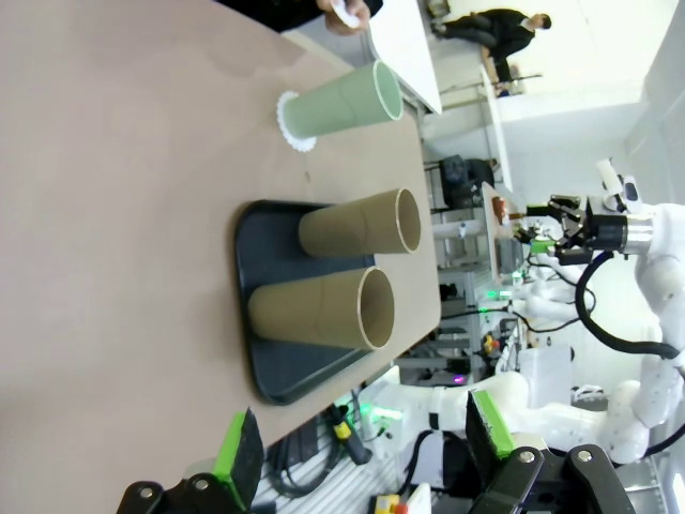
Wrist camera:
Measure the straight-line distance from the coaster @ (x=304, y=144) to the point at (x=323, y=322).
(A) 51.9 cm
(B) 31.8 cm
Answer:
B
How far back from the point at (x=49, y=274) is the coaster @ (x=304, y=144) along the optical axis?
(A) 32.7 cm
(B) 94.5 cm
(C) 55.6 cm
(D) 19.2 cm
Answer:
A
Along the viewing direction, how far away is the point at (x=300, y=357)?
(A) 27.1 cm
(B) 13.9 cm
(C) 52.8 cm
Answer:
C
What's the range from the camera to the point at (x=421, y=207)?
(A) 102.7 cm
(B) 55.3 cm
Answer:
A
I'd like the distance from the camera to the point at (x=33, y=367).
(A) 80.9 cm
(B) 23.2 cm
(C) 43.4 cm
Answer:
B
